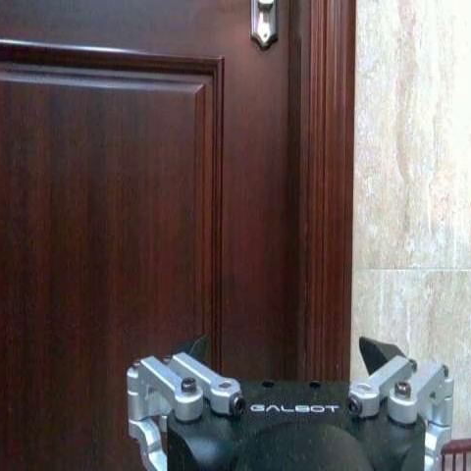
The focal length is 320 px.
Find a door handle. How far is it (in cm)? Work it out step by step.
Location: (260, 36)
Endpoints: (251, 25), (277, 25)
Size in the image = 277 - 251 = 26 px
Real size ≈ 4.4 cm
Distance from the camera = focal length * real size / size in the image = 320 * 4.4 / 26 = 54.2 cm
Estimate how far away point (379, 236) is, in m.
0.49
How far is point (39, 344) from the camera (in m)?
0.53
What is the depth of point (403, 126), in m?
0.49
